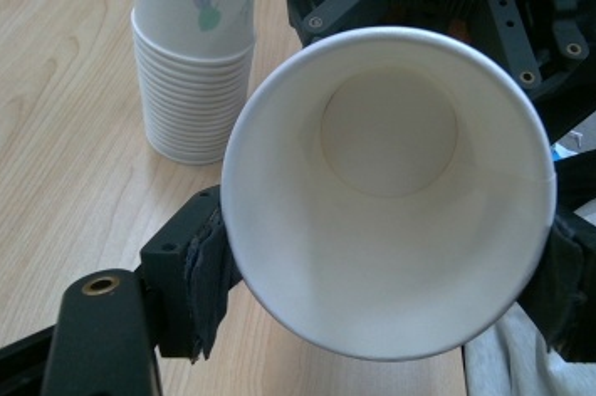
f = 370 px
Turning the photo upside down by spinning it 180 degrees, on which side would the white paper cup at [388, 180] appear, left or right?

left

After rotating the picture half a turn, is the white paper cup at [388, 180] on the left or right of the top cup at [197, 29]?

left

Does a band rising from the image's bottom edge touch the top cup at [197, 29] before it touches the white paper cup at [388, 180]?

no

If this picture were rotated 90 degrees clockwise, which of the top cup at [197, 29] or the white paper cup at [388, 180] would be further left?

the white paper cup

Which way should the wrist camera pan, right or left, to push the top cup at [197, 29] out of the image soonest?

right

